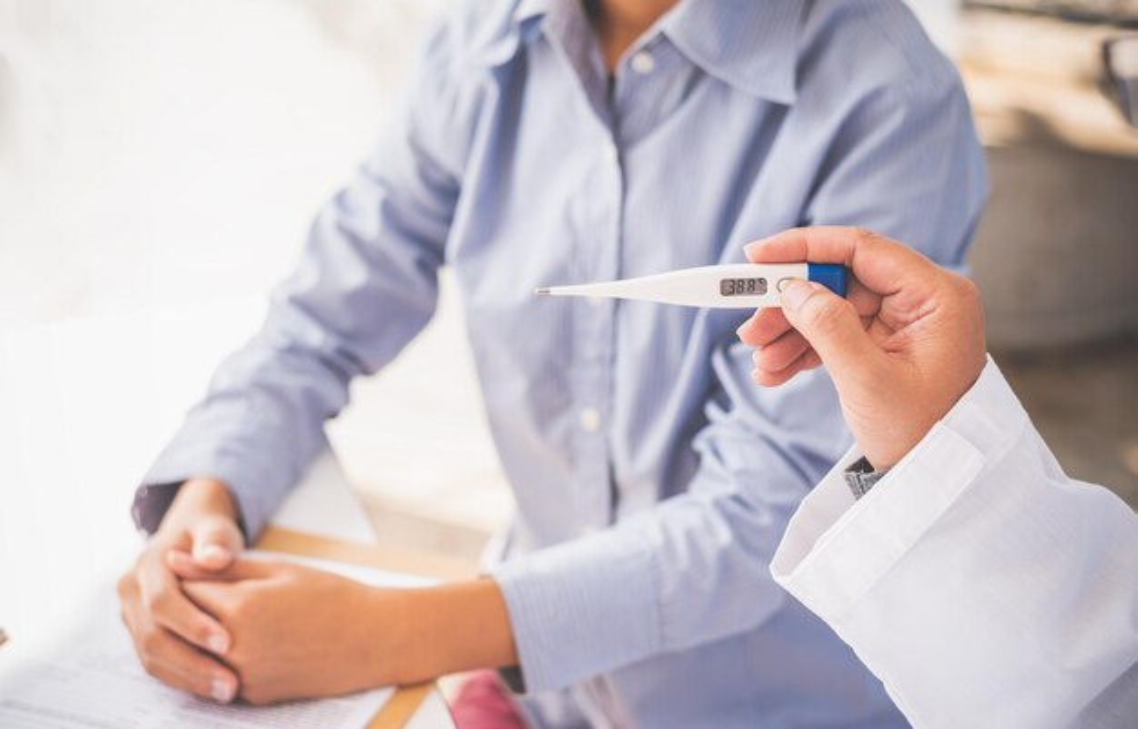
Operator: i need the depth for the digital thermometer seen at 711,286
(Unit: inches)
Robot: 23.0 inches
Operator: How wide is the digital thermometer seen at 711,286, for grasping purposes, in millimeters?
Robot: 16 millimeters
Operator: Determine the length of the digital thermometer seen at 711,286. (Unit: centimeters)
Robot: 12.3 centimeters
